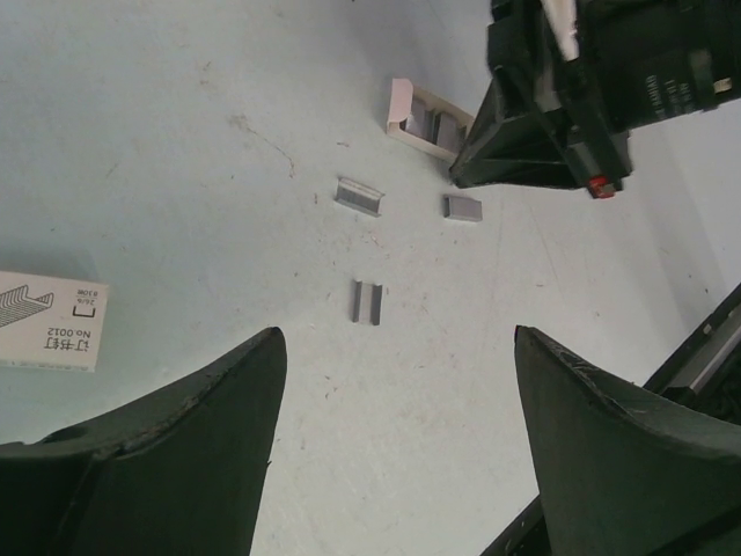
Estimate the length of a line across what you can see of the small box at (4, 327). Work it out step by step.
Actual span ~ 3.2 cm
Edges: (0, 364), (12, 272)
Span in pixels = sqrt((12 - 0)**2 + (364 - 272)**2) = 93 px
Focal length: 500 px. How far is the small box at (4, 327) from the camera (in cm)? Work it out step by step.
Depth = focal length * actual span / span in pixels = 500 * 3.2 / 93 = 17.2 cm
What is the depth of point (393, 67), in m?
0.302
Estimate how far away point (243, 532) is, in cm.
11.1
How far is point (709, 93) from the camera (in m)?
0.191
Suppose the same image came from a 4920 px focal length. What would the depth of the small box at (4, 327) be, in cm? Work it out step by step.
Depth = focal length * actual span / span in pixels = 4920 * 3.2 / 93 = 169.3 cm
